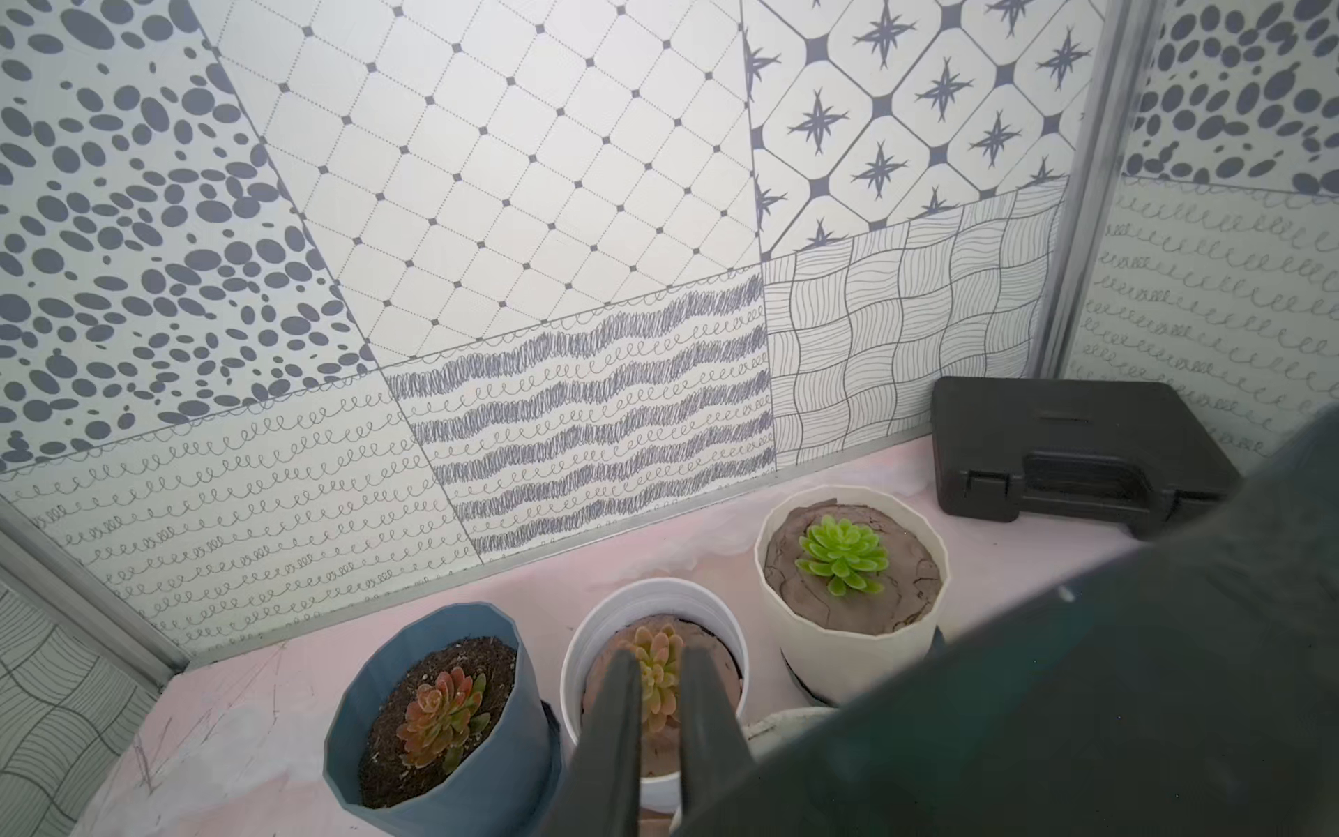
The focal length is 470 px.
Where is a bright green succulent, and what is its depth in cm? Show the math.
Location: (840, 554)
Opposite edges: (832, 594), (852, 522)
Size in the image = √((852 - 832)² + (594 - 522)²) = 75 px
Physical size ≈ 5.3 cm
Depth = focal length × physical size / size in the image = 470 × 5.3 / 75 = 33.2 cm
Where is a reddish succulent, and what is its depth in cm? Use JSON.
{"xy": [441, 713], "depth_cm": 33.4}
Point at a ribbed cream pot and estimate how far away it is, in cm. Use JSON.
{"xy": [854, 651], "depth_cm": 30.9}
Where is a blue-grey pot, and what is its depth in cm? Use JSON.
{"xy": [499, 768], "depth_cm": 30.7}
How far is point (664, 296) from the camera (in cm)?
50.5
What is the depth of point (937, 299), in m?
0.584
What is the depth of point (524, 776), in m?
0.333
